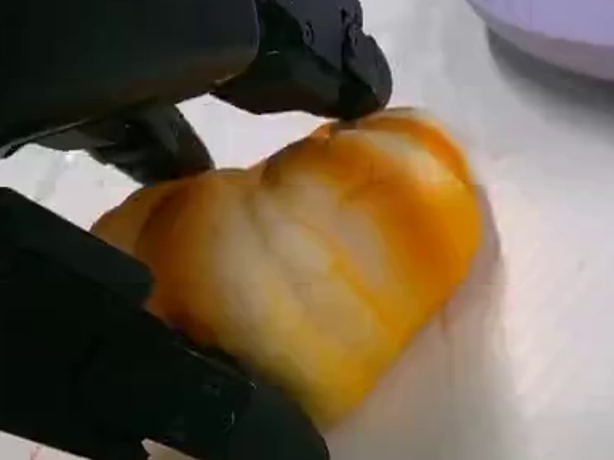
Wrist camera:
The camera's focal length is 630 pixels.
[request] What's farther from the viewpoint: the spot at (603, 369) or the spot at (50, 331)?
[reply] spot at (603, 369)
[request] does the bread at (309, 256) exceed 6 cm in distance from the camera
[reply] Yes.
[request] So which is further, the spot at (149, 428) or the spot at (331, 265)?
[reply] spot at (331, 265)
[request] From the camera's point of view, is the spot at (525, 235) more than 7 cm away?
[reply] Yes.
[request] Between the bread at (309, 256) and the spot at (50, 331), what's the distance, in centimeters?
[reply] 5.2
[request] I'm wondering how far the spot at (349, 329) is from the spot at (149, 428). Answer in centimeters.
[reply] 4.5
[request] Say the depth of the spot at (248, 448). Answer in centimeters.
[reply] 10.4
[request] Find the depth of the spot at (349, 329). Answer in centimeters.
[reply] 12.3
